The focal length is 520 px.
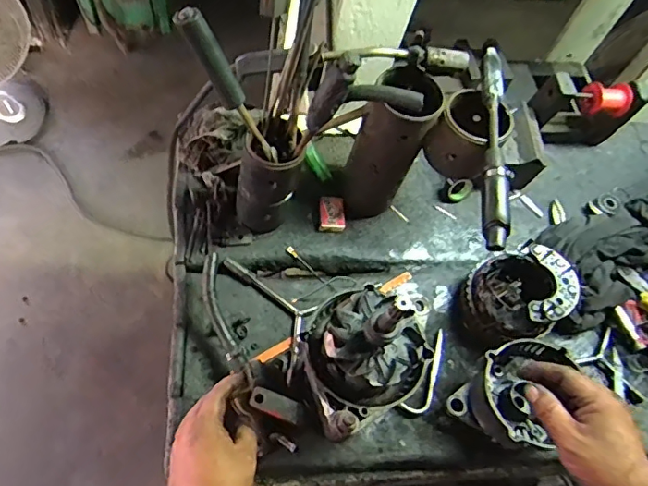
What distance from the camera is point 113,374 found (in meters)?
1.476

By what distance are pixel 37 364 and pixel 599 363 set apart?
142.7 cm

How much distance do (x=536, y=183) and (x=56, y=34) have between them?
6.485ft

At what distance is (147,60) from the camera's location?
83.81 inches

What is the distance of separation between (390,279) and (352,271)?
5.9 cm

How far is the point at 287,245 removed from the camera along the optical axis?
0.798 m

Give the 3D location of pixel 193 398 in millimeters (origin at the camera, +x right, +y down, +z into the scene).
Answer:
(-172, 206, 670)

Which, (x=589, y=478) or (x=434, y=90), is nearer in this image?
(x=589, y=478)

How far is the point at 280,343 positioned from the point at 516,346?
0.323 m

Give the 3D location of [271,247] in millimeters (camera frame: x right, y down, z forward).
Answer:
(-82, 6, 793)

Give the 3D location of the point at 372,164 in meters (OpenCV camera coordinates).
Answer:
(0.067, -0.112, 0.739)

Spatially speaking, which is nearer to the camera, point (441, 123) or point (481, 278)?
point (441, 123)

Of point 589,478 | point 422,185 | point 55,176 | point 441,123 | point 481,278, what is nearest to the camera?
point 589,478

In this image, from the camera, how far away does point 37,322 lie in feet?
5.030

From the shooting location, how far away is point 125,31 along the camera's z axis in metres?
2.070

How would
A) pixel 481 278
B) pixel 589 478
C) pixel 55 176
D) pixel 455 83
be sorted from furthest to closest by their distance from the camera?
pixel 55 176 → pixel 455 83 → pixel 481 278 → pixel 589 478

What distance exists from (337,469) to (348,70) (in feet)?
1.604

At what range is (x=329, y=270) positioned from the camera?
0.805 m

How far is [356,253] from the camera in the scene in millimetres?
815

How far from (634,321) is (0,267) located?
171.3 centimetres

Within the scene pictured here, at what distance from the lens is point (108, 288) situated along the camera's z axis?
1.611m

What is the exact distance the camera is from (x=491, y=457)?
70.5cm

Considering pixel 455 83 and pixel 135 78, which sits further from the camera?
pixel 135 78
